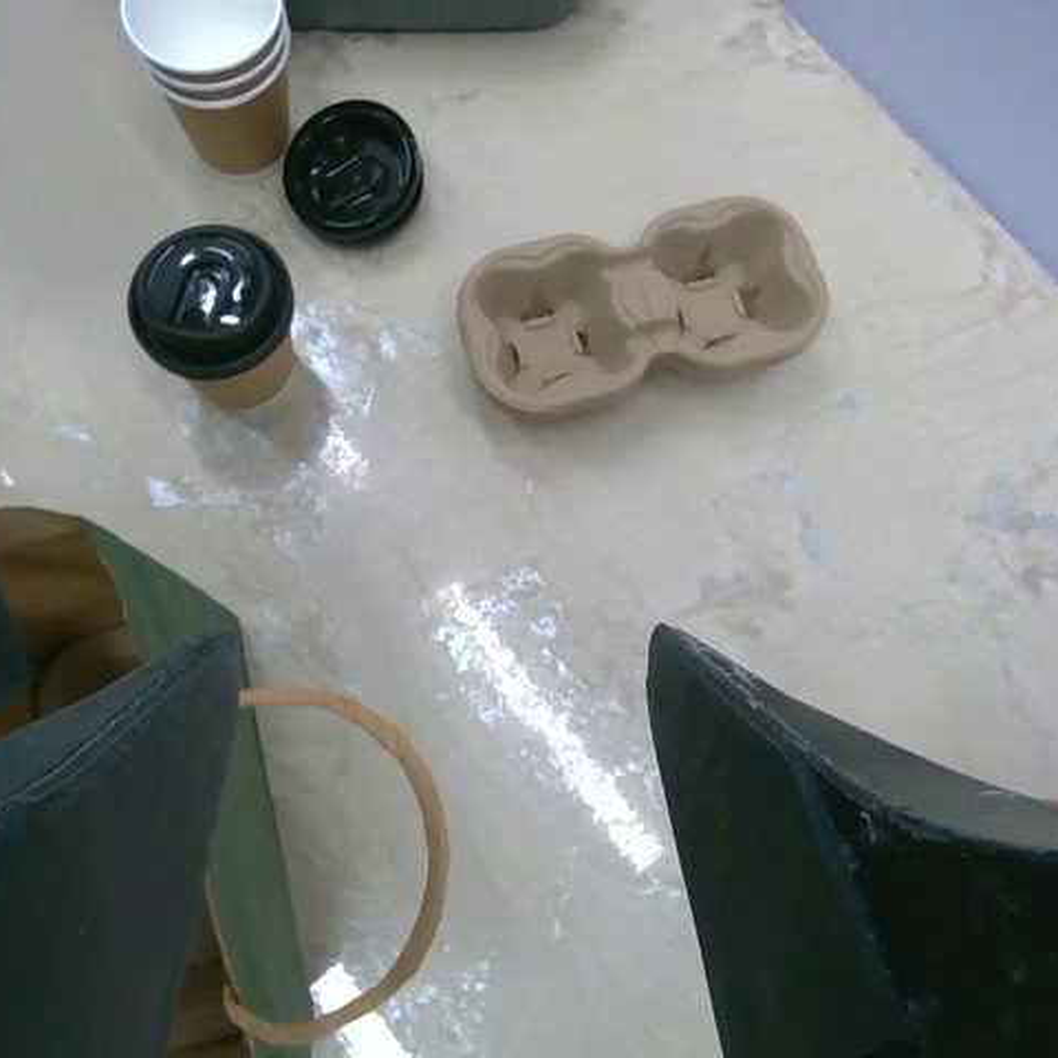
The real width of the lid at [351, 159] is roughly 0.089 m.
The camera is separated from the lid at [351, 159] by 0.564 m.
